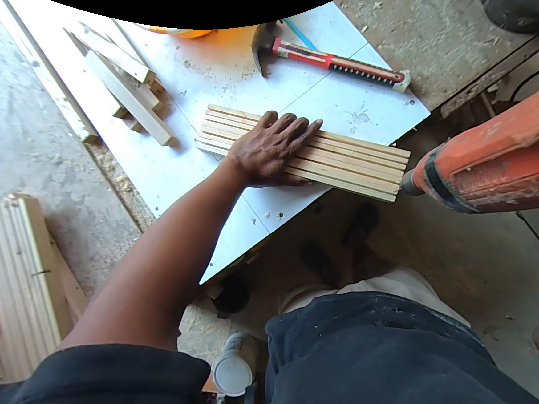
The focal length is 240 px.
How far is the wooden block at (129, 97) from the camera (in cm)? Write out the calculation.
Edges: (88, 52), (171, 140)
Physical size ≈ 21.4 cm
Size in the image = √((171 - 88)² + (140 - 52)²) = 121 px
Distance from the camera = focal length × physical size / size in the image = 240 × 21.4 / 121 = 42.4 cm
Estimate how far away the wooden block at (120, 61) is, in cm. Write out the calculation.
Edges: (81, 32), (153, 81)
Physical size ≈ 15.6 cm
Size in the image = √((153 - 81)² + (81 - 32)²) = 87 px
Distance from the camera = focal length × physical size / size in the image = 240 × 15.6 / 87 = 43.0 cm
